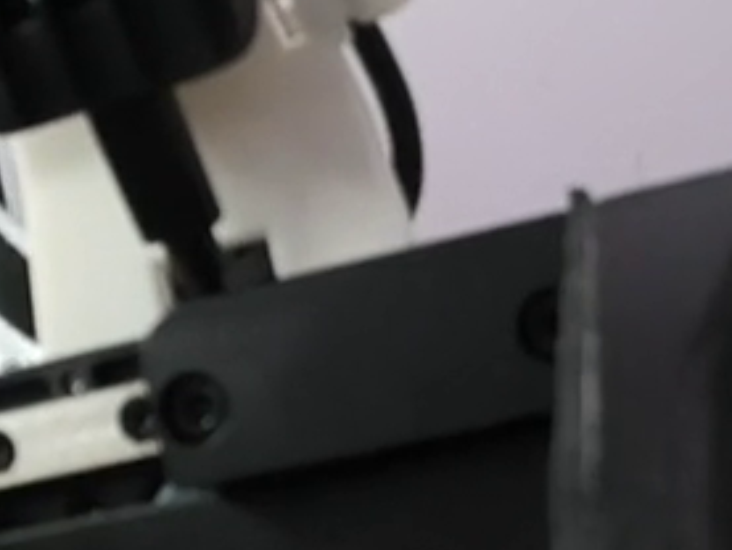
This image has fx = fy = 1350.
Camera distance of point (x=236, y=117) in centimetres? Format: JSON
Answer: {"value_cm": 16.6}
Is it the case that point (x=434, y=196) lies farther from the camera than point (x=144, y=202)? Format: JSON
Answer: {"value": true}
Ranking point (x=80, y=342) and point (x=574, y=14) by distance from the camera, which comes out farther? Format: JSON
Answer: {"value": "point (x=574, y=14)"}
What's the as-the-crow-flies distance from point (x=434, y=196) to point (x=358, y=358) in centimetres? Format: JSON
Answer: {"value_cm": 62.6}
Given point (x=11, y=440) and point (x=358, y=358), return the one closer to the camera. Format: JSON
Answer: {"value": "point (x=358, y=358)"}
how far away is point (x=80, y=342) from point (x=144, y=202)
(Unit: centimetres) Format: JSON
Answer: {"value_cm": 3.0}
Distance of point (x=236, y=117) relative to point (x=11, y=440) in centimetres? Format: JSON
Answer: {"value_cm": 4.8}
